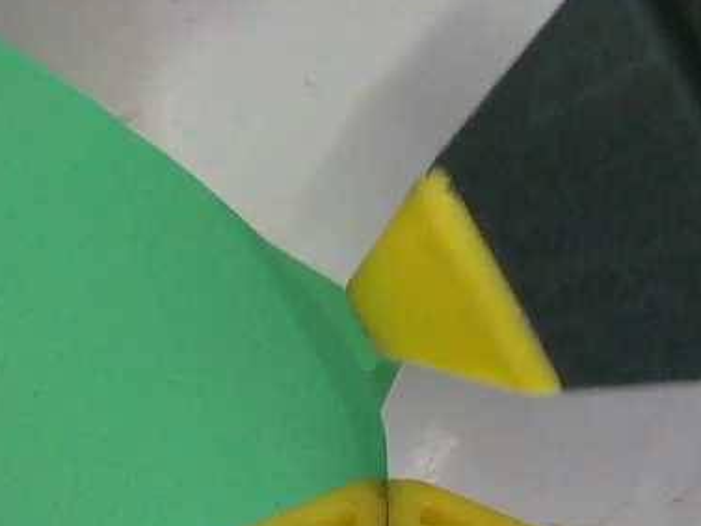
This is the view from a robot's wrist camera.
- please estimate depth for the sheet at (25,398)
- approx. 14.7 centimetres
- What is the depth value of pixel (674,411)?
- approx. 21.4 centimetres
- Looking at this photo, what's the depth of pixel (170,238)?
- approx. 16.4 centimetres
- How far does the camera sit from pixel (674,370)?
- approx. 9.2 centimetres
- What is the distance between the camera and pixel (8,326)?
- approx. 14.9 centimetres
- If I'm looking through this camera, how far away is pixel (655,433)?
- approx. 21.0 centimetres
